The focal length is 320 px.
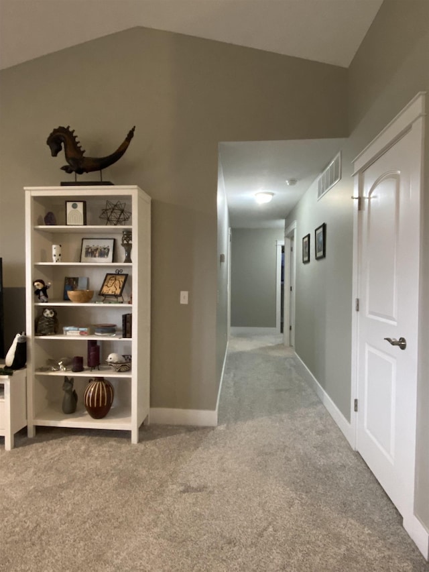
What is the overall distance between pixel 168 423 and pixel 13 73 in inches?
130

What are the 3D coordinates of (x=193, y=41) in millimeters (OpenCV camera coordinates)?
(-173, -1999, 2574)

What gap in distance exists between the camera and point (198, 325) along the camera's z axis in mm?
2623

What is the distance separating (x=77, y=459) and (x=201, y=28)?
3298 mm

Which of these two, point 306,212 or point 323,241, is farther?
point 306,212

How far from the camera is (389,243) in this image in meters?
1.79

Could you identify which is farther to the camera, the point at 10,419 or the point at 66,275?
the point at 66,275

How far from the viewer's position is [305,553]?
54.9 inches

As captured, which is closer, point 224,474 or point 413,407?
point 413,407

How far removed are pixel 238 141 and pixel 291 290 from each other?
12.0 ft

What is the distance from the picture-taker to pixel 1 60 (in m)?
2.69

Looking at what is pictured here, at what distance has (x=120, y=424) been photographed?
2342 millimetres

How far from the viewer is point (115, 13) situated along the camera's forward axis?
2451 mm

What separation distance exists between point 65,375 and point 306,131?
2715 millimetres

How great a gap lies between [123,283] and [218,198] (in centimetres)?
113

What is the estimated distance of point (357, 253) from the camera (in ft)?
7.33

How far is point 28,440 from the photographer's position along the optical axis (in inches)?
93.0

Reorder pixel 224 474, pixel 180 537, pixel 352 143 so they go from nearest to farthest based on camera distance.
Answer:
pixel 180 537 < pixel 224 474 < pixel 352 143

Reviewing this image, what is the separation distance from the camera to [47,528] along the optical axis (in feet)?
4.98

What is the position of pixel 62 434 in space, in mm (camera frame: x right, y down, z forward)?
(-1187, 1158, 2463)

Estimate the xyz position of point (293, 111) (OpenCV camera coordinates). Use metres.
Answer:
(0.64, -1.40, 2.54)

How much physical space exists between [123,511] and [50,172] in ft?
8.58

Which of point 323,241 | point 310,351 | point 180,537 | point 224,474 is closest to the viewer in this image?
point 180,537
